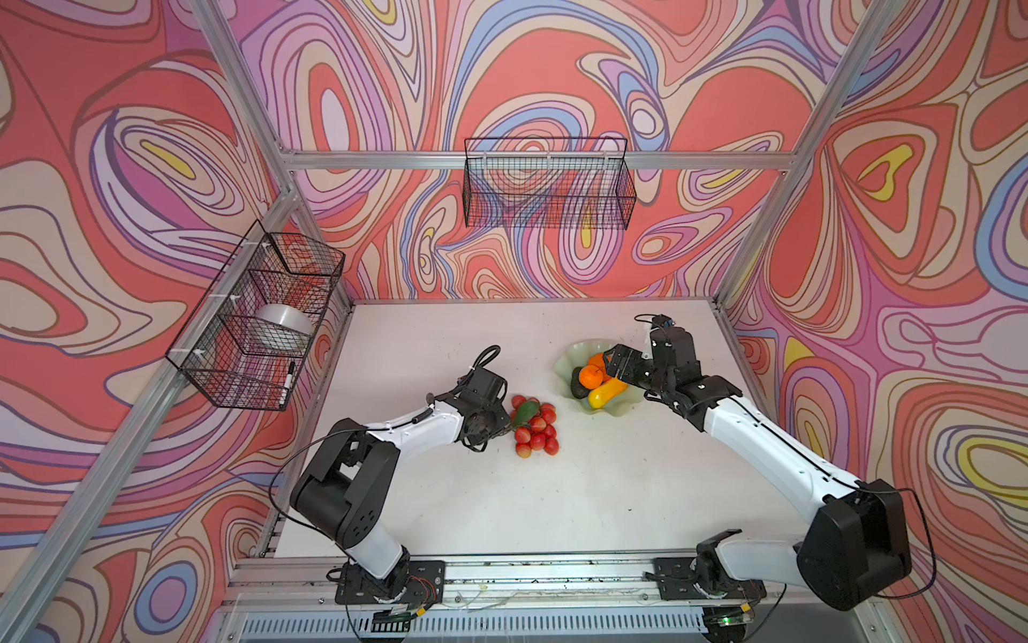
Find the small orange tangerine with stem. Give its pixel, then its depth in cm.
(590, 378), 96.2 cm
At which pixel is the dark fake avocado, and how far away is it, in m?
(579, 391), 0.977 m
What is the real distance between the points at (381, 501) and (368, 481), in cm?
4.9
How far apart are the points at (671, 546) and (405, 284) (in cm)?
98.8
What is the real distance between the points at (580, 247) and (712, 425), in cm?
70.4
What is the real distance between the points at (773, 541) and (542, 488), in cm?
44.2
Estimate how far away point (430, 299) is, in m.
1.270
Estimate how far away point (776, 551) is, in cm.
52.7
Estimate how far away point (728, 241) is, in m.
1.136
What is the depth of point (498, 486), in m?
0.878
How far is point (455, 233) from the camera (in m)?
1.104
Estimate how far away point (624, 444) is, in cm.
93.5
